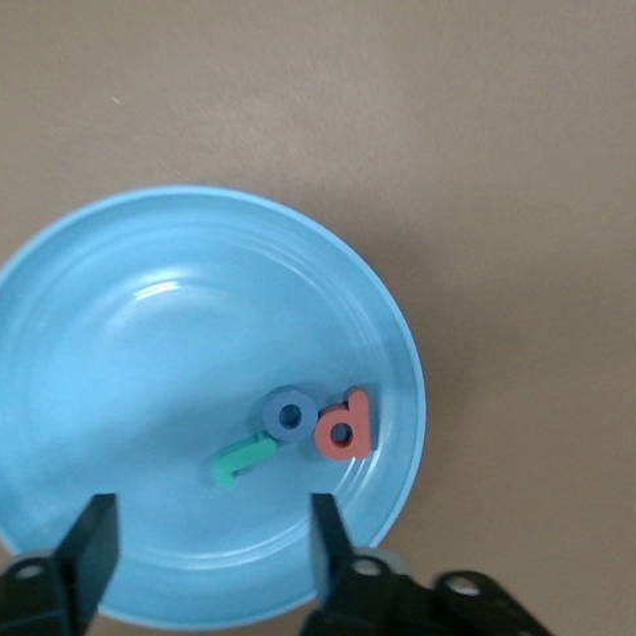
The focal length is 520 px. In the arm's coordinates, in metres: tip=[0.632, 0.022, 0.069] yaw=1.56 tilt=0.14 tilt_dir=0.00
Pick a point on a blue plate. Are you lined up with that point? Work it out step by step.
Blue plate: at (82, 304)
Going straight down, the gripper lands at: (222, 422)
Offset right in the image: about -0.059 m
Offset up in the image: about 0.056 m
Image right, in the arm's axes = (cos(yaw), sin(yaw)) = (cos(1.56), sin(1.56)) = (0.011, 1.000)
Image up, in the arm's axes = (-sin(yaw), cos(yaw)) = (-1.000, 0.011)
Move = offset right * image right + offset up * image up = -0.059 * (0.011, 1.000) + 0.056 * (-1.000, 0.011) = (-0.057, -0.058) m
New position = tip + move = (0.632, 0.022) + (-0.057, -0.058) = (0.575, -0.036) m
Length of the move = sqrt((-0.057)^2 + (-0.058)^2) = 0.081 m
Lined up (within 0.02 m)? 0.081 >= 0.02, so no
